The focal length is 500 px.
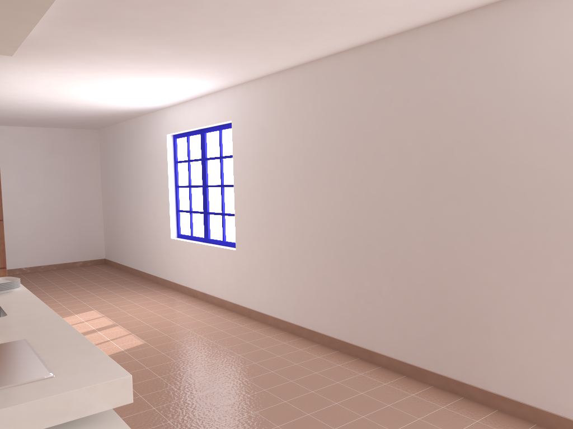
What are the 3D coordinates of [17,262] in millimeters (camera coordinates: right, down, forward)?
(-4572, 821, 8421)

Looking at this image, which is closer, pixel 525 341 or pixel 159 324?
pixel 525 341

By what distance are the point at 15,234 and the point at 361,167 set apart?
22.5 ft

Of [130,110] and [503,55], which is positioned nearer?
[503,55]

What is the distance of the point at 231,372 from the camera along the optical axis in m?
3.82

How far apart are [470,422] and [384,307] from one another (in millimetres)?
1066

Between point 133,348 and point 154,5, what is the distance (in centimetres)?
296

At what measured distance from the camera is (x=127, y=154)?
26.3 ft

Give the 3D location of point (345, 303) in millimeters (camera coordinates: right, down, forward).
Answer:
(496, 745, 4167)

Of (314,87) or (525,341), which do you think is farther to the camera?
(314,87)

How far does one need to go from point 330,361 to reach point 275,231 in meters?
1.44

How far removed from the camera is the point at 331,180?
421cm

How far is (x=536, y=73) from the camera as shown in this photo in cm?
280

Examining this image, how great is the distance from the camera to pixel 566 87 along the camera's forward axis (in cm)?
268

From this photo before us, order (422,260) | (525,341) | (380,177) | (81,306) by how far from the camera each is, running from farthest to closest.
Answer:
1. (81,306)
2. (380,177)
3. (422,260)
4. (525,341)

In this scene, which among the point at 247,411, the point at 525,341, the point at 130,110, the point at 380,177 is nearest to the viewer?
the point at 525,341

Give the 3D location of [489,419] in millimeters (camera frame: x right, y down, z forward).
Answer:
(1220, 1237, 2984)

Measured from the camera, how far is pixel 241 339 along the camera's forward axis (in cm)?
461

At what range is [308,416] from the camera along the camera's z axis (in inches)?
121

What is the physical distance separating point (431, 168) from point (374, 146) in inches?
21.6

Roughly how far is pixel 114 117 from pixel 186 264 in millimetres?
2695

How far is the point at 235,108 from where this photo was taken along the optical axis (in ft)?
17.5

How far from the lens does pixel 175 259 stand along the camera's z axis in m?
6.82
